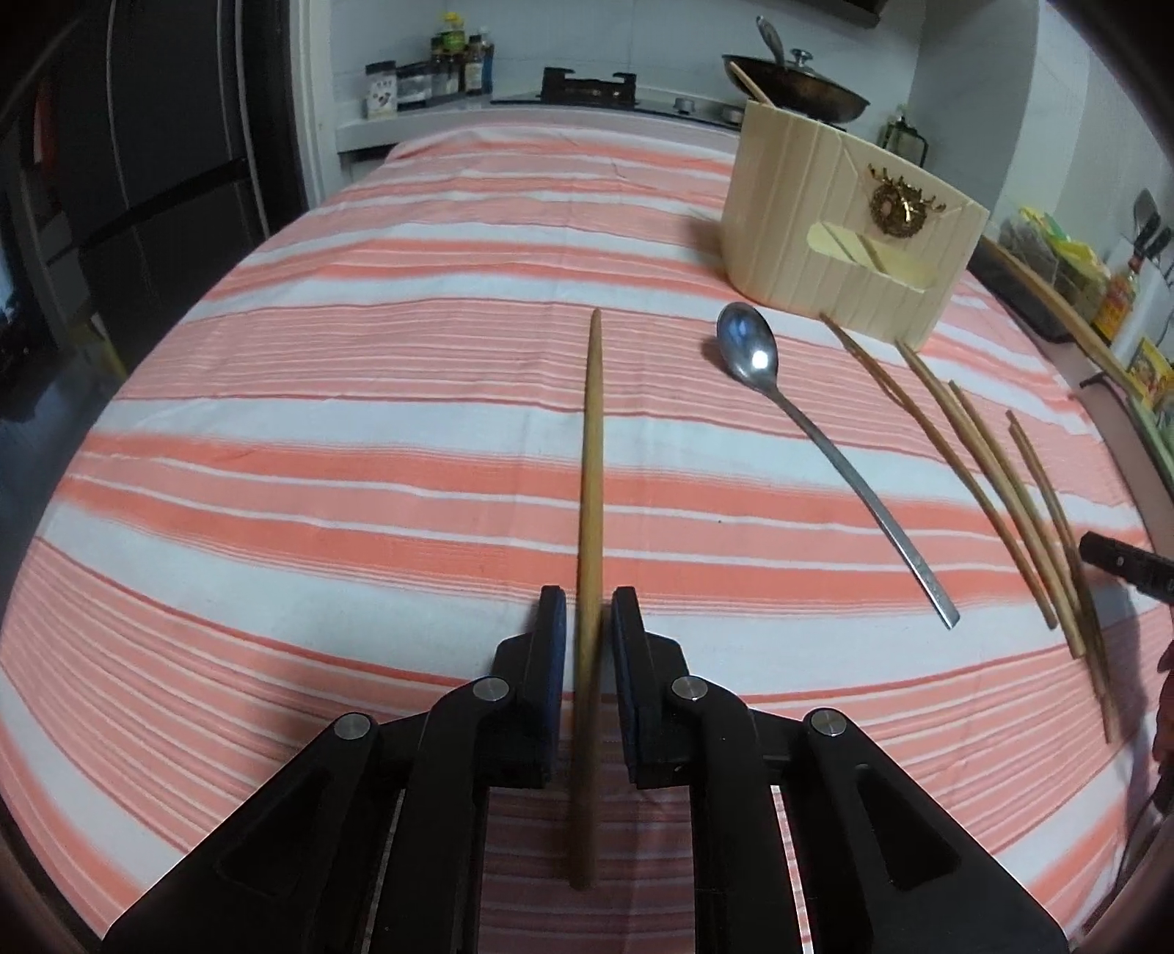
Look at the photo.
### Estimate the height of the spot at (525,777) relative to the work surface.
40 millimetres

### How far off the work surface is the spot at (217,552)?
0 millimetres

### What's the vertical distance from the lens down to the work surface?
123 millimetres

